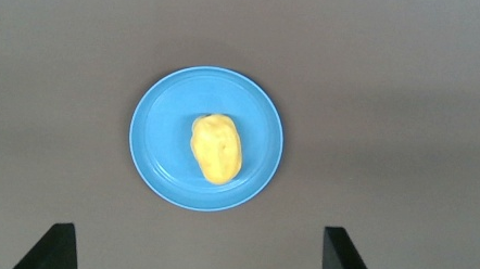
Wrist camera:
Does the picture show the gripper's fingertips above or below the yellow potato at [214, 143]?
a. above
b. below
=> b
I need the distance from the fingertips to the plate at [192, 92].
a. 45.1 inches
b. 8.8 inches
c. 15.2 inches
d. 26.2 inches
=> c
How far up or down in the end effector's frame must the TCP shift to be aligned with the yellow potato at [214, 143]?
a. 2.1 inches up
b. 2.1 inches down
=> b
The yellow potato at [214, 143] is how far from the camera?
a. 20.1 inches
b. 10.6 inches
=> a
